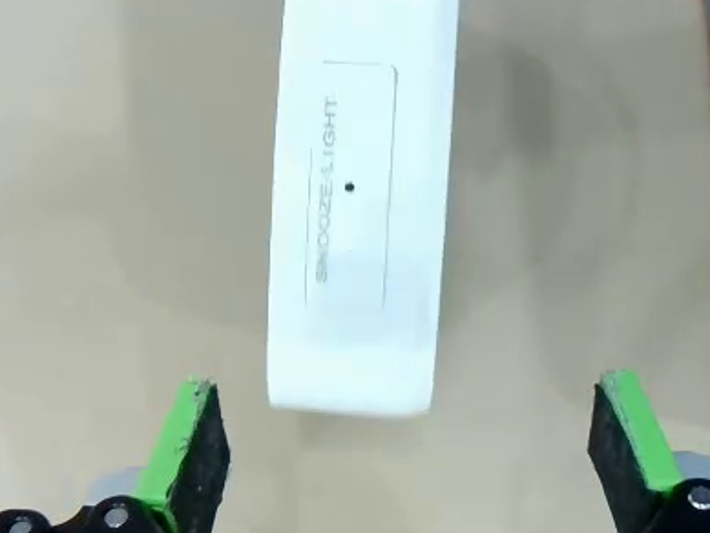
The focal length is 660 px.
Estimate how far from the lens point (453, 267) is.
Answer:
about 251 millimetres
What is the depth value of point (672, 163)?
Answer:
about 246 millimetres
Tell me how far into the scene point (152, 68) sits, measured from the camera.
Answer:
about 233 millimetres
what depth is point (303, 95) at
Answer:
about 170 millimetres
